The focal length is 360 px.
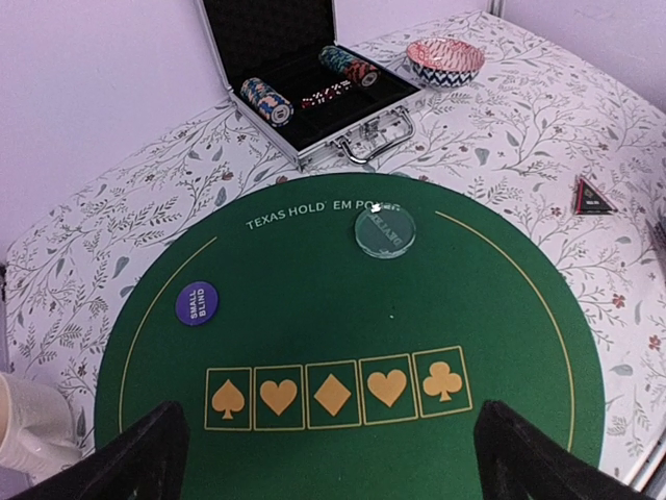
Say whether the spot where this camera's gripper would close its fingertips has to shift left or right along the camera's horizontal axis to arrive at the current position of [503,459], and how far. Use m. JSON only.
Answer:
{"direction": "right", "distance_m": 0.046}

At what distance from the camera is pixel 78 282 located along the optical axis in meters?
0.367

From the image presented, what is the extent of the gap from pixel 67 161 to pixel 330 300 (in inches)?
17.63

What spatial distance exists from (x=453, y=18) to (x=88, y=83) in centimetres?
72.4

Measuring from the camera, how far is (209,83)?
49.5cm

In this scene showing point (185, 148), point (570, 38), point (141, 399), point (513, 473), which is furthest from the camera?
point (570, 38)

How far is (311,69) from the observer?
0.511 metres

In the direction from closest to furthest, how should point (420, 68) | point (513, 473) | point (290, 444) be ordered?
point (513, 473) → point (290, 444) → point (420, 68)

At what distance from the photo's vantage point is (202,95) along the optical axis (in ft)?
1.645

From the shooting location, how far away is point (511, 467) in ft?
0.235

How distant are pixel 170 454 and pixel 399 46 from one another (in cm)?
67.8

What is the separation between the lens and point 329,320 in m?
0.308

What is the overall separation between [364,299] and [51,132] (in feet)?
1.579

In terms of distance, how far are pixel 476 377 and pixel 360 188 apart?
23.0 cm

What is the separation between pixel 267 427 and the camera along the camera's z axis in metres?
0.262

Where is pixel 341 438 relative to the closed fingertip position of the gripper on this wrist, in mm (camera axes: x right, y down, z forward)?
(9, 100, 158)

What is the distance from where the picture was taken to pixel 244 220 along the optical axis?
382 millimetres

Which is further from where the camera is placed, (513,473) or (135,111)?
(135,111)

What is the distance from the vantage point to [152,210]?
0.414 meters

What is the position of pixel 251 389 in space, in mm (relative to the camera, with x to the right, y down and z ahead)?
(-67, 122, 281)

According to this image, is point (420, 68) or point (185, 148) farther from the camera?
point (185, 148)

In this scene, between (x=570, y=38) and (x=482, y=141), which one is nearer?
(x=482, y=141)

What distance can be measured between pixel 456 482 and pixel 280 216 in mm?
307

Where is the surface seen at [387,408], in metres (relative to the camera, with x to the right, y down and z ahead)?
(0.046, 0.130, 0.260)

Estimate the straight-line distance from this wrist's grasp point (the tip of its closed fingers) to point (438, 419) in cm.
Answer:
19.8

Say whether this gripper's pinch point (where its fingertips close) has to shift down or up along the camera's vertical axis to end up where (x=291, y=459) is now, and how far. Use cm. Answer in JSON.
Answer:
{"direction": "down", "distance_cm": 11.8}

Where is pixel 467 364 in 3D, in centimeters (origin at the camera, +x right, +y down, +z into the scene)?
(11.5, 9.9, 27.1)
